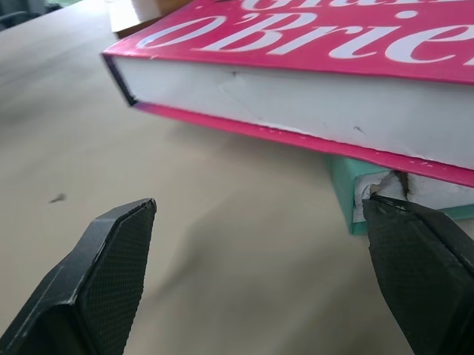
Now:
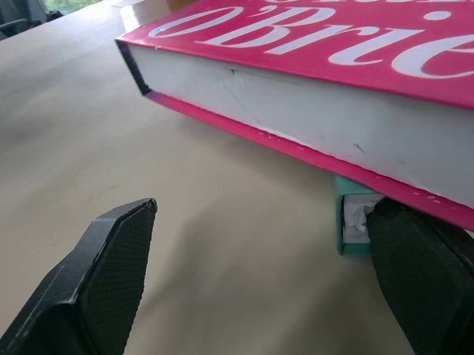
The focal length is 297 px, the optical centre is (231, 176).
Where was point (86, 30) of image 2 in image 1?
[80, 24]
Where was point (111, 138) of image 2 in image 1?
[93, 119]
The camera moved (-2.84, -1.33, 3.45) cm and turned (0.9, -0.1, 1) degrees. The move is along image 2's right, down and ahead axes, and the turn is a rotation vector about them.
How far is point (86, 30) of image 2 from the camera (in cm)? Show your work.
In image 1: (80, 24)
Lens distortion: small
Without the rotation = (80, 24) rotated by (-0.9, 0.1, -1) degrees = (79, 33)
Shift in x = 79 - 86 = -7 px, too small to triangulate
Estimated depth: about 45.7 cm
